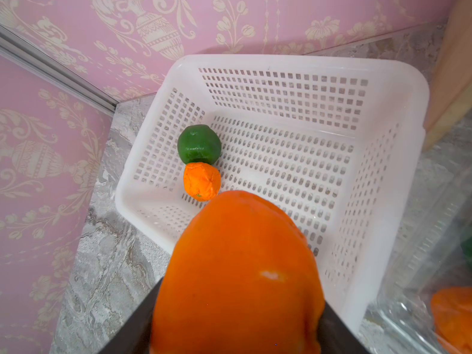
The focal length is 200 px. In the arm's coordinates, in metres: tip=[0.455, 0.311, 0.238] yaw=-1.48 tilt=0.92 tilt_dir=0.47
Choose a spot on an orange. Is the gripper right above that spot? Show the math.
Orange: at (238, 270)
Going straight down, the gripper lands at: (231, 288)
Offset right in the picture ≈ 0.016 m
Offset up in the picture ≈ 0.009 m
Picture right, in the arm's axes = (cos(yaw), sin(yaw)) = (cos(-1.48), sin(-1.48)) = (0.091, -0.996)
Picture up, in the arm's axes = (-sin(yaw), cos(yaw)) = (0.996, 0.091)
Move = offset right × picture right + offset up × picture up = 0.016 × (0.091, -0.996) + 0.009 × (0.996, 0.091) = (0.010, -0.015) m
Goal = tip + move = (0.455, 0.311) + (0.010, -0.015) = (0.465, 0.296) m
Distance to move = √(0.010² + (-0.015)²) = 0.018 m
Lined up (within 0.02 m)? 0.018 < 0.02, so yes
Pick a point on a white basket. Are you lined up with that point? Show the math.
White basket: at (285, 61)
Going straight down, the gripper lands at: (231, 288)
Offset right in the picture ≈ 0.023 m
Offset up in the picture ≈ 0.226 m
Picture right, in the arm's axes = (cos(yaw), sin(yaw)) = (cos(-1.48), sin(-1.48)) = (0.091, -0.996)
Picture up, in the arm's axes = (-sin(yaw), cos(yaw)) = (0.996, 0.091)
Move = offset right × picture right + offset up × picture up = 0.023 × (0.091, -0.996) + 0.226 × (0.996, 0.091) = (0.227, -0.002) m
Goal = tip + move = (0.455, 0.311) + (0.227, -0.002) = (0.682, 0.309) m
Distance to move = √(0.227² + (-0.002)²) = 0.227 m
Lined up (within 0.02 m)? 0.227 ≥ 0.02, so no
